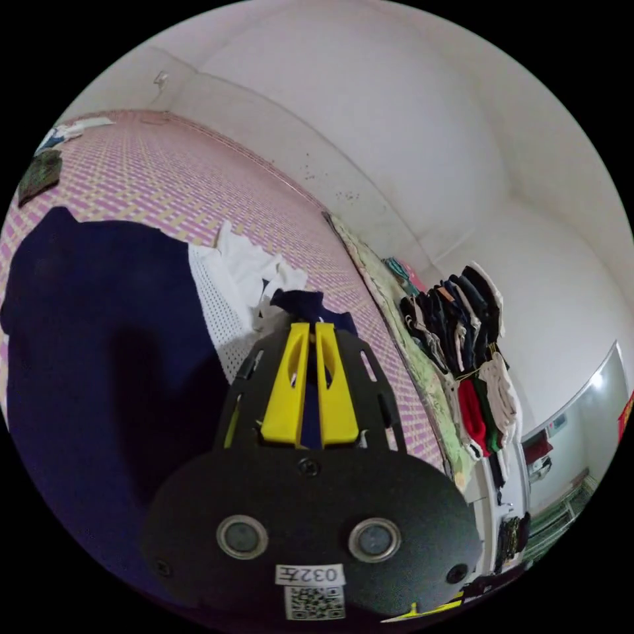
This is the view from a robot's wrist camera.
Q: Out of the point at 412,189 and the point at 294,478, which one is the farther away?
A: The point at 412,189.
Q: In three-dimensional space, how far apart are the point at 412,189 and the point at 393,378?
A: About 6.1 feet.
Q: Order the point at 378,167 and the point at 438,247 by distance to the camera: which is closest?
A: The point at 378,167.
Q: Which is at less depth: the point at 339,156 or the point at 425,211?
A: The point at 339,156.
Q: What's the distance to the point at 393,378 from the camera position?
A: About 1.7 feet.
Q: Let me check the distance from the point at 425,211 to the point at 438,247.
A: About 2.0 feet.
